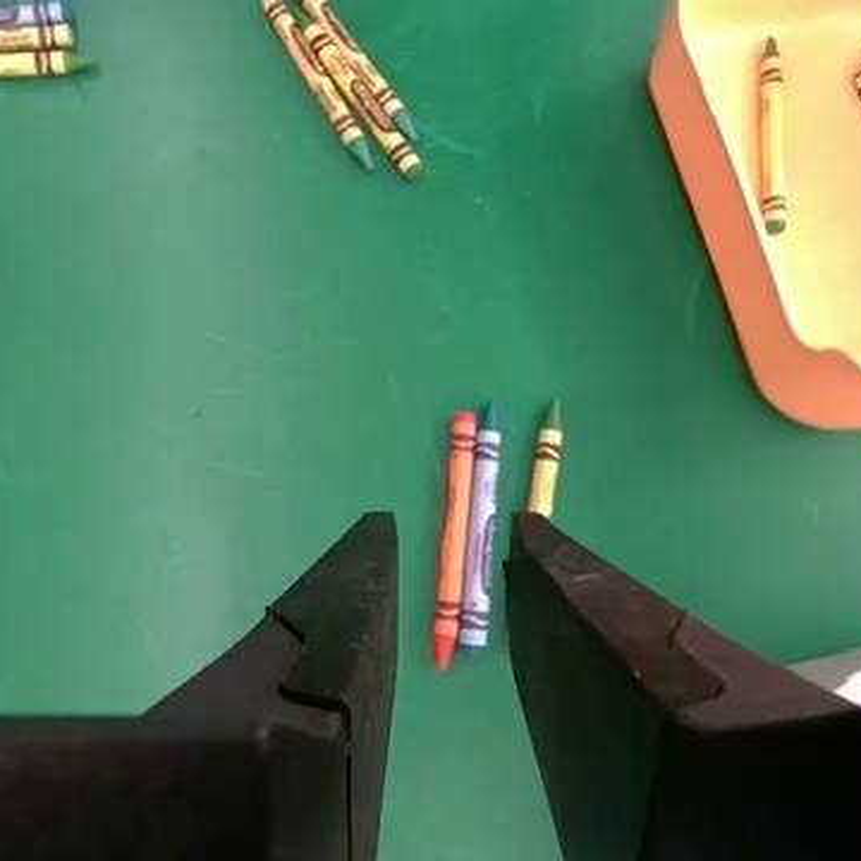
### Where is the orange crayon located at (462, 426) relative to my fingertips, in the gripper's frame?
Right 1.6 centimeters, down 4.4 centimeters, forward 17.5 centimeters

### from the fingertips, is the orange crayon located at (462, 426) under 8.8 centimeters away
No

